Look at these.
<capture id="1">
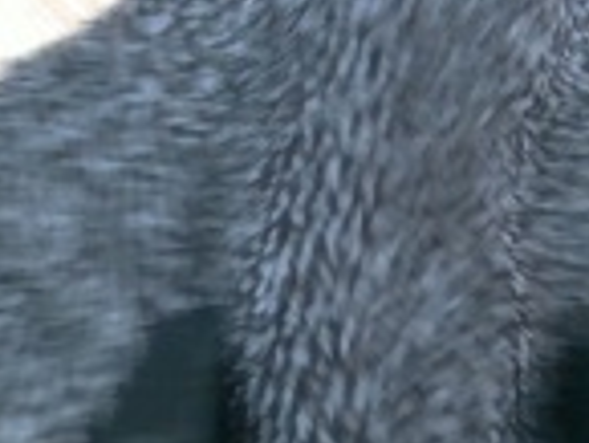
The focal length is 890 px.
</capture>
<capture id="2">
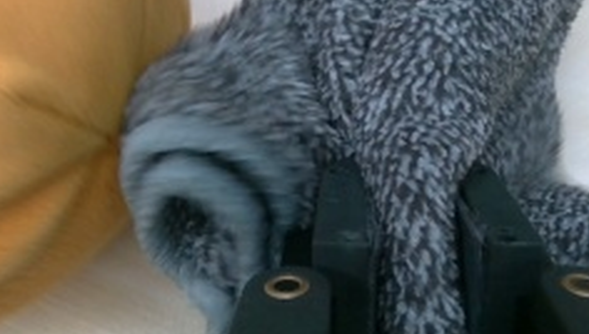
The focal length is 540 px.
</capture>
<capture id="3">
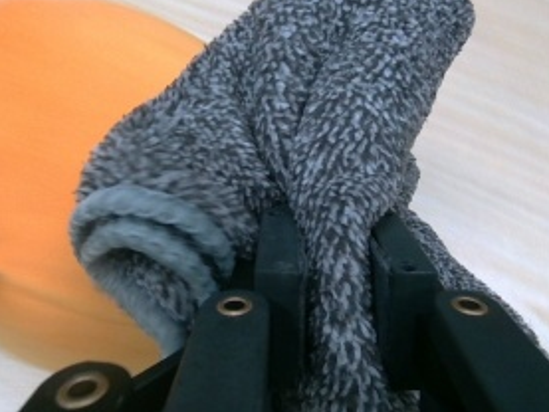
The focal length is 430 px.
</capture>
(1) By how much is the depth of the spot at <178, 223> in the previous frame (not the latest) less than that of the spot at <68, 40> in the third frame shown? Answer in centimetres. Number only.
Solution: 15.6
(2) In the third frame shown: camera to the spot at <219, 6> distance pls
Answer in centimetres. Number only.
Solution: 27.3
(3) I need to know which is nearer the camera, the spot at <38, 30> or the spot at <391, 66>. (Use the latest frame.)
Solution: spot at <391, 66>
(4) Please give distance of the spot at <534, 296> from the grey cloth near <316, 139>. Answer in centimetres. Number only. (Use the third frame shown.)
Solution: 16.2
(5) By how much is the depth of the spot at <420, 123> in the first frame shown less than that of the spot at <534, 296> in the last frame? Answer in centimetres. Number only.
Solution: 9.1
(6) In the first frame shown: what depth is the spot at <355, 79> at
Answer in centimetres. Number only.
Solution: 10.5
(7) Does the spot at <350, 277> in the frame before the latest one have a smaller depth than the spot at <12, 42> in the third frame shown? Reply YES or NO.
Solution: YES
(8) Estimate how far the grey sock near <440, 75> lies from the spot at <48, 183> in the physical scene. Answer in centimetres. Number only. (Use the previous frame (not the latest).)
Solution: 8.3
